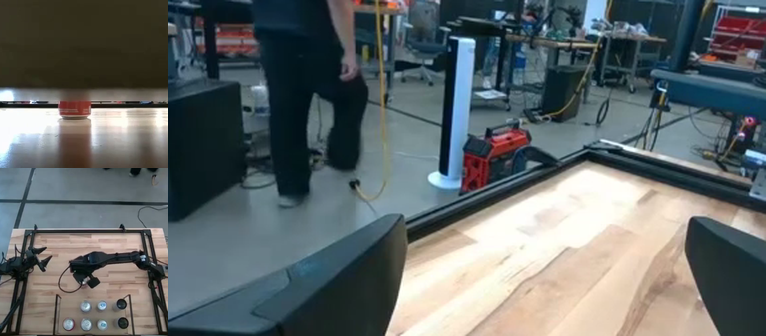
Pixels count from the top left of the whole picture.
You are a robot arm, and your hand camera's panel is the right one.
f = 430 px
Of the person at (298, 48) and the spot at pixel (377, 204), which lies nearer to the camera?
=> The person at (298, 48).
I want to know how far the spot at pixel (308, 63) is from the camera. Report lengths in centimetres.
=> Close to 199 cm.
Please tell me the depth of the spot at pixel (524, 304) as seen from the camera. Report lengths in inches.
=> 16 in.
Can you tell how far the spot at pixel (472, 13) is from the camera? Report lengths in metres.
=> Maybe 3.66 m.
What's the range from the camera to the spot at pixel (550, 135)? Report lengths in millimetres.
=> About 3678 mm.
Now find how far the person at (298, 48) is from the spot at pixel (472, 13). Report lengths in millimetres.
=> Straight line: 2045 mm.
